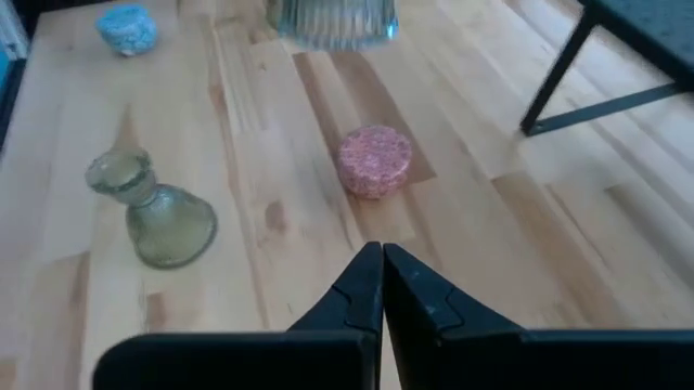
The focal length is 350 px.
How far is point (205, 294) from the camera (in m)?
0.275
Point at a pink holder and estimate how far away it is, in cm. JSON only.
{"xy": [374, 161], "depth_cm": 29.3}
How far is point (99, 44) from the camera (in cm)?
46.2
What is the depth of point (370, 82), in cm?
40.7
